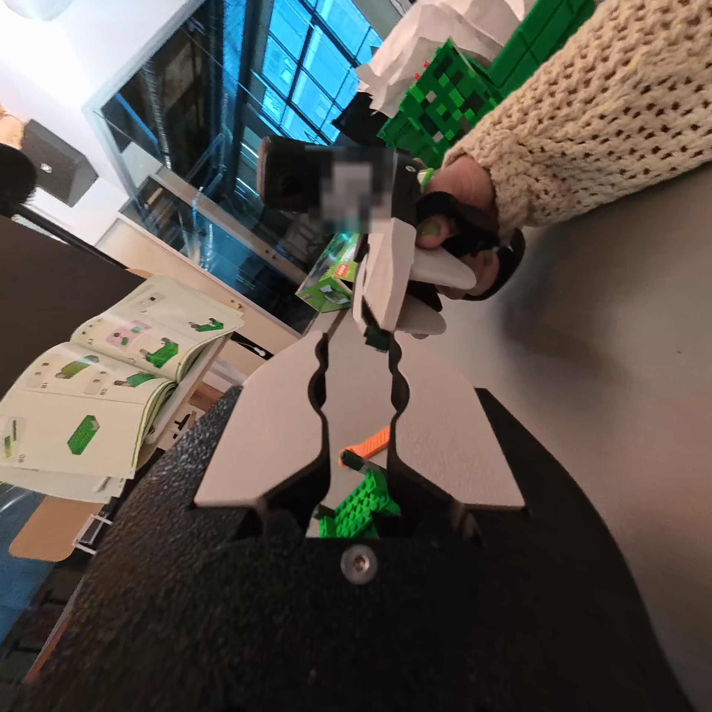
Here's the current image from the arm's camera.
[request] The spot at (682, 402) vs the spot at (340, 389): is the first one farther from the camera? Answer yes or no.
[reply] no
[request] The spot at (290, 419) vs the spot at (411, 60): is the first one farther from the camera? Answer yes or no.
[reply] no
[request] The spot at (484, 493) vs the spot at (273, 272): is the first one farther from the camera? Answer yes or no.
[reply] no
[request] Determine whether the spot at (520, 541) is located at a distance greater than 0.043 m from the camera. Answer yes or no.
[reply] yes
